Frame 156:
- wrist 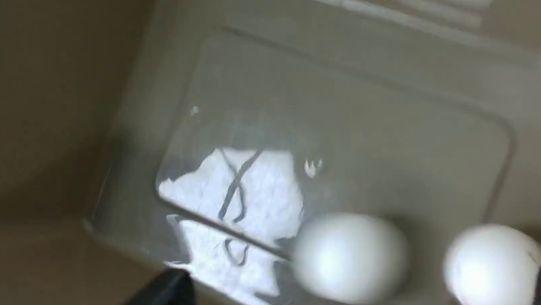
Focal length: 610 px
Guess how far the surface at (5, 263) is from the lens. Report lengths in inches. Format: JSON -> {"result_in": 11.9}
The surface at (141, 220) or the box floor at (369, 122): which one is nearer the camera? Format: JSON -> {"result": "box floor at (369, 122)"}
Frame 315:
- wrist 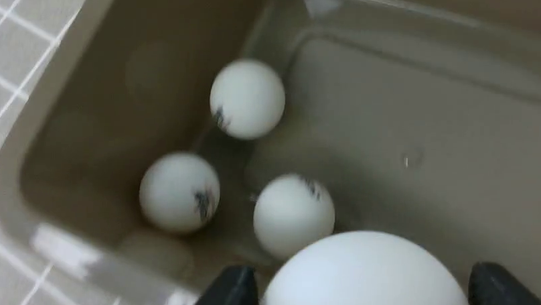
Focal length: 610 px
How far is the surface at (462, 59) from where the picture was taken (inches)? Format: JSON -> {"result_in": 12.8}
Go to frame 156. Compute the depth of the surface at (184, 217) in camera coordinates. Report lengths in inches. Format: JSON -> {"result_in": 13.9}
